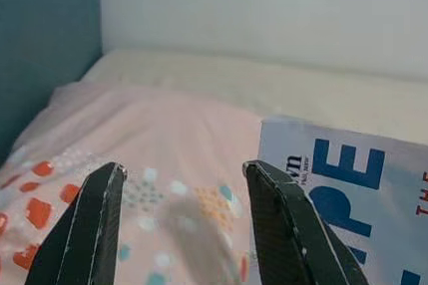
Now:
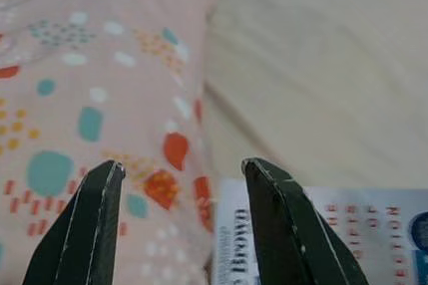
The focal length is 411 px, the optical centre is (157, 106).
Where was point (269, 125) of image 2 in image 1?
hidden
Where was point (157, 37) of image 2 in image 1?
[212, 193]
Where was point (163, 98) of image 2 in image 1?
[212, 261]
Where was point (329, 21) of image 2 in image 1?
hidden
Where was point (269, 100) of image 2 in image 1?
hidden
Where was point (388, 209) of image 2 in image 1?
out of view
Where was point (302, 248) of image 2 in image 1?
on the gripper
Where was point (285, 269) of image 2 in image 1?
on the gripper
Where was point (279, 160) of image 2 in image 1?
out of view
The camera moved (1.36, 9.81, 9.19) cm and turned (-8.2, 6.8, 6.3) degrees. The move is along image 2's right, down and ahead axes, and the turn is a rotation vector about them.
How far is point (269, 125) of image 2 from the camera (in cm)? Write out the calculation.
Match in image 1: hidden, so can't triangulate
Estimated depth ≈ 48.3 cm
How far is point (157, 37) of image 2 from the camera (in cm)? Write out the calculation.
Match in image 1: (212, 193)
Lens distortion: small
With the camera's turn undone = (212, 193) rotated by (8.2, -6.8, -6.3) degrees = (168, 129)
Disparity in y = 129 − 37 = 92 px
Pixels from centre = 129 − 106 = 23 px
Depth = (focal length × move down − pixels from centre × move ahead) / disparity = (411 × 9.81 − 23 × 9.19) / 92 = (4031.91 − 211.37) / 92 = 3820.54 / 92 = 41.5 cm
